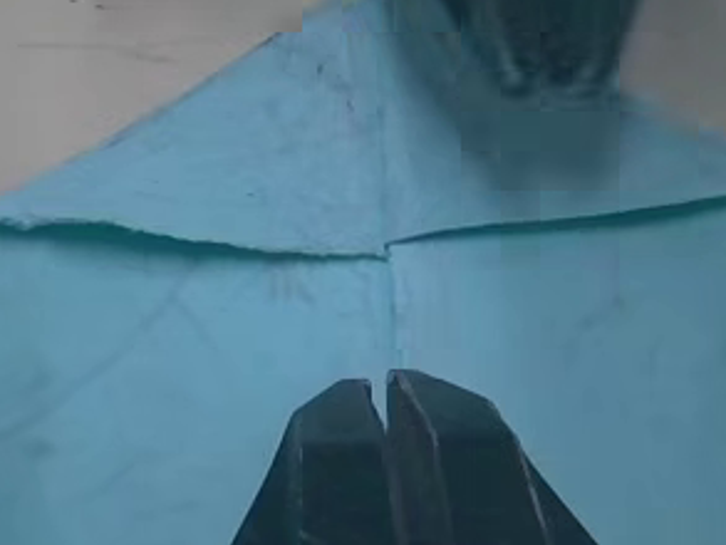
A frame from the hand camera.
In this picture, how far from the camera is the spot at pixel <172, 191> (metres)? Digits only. 0.116
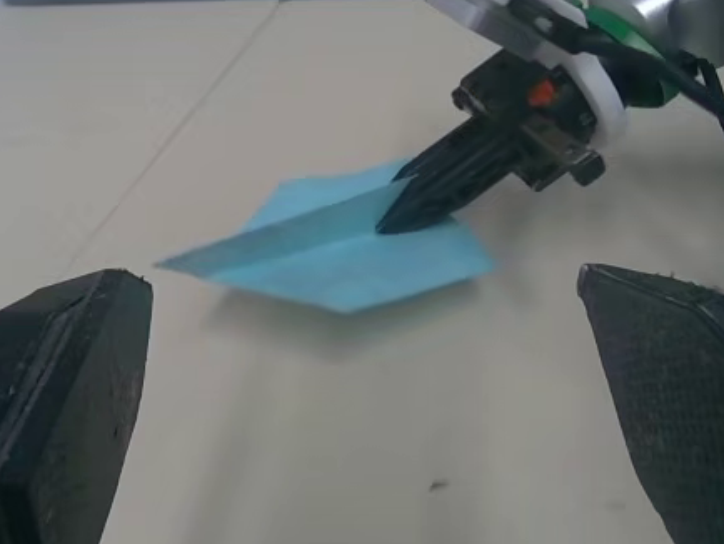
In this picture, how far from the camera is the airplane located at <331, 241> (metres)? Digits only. 0.308
